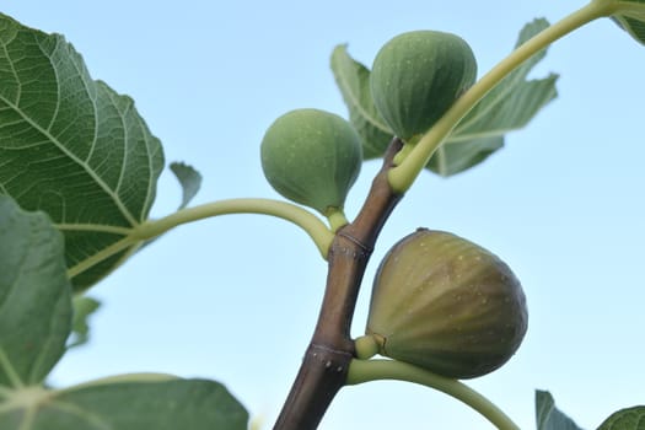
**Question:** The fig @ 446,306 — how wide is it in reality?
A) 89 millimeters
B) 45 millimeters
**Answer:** B) 45 millimeters

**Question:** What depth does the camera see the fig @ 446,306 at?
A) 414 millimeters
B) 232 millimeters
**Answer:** A) 414 millimeters

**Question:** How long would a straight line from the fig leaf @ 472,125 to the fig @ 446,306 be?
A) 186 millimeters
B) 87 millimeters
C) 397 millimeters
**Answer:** A) 186 millimeters

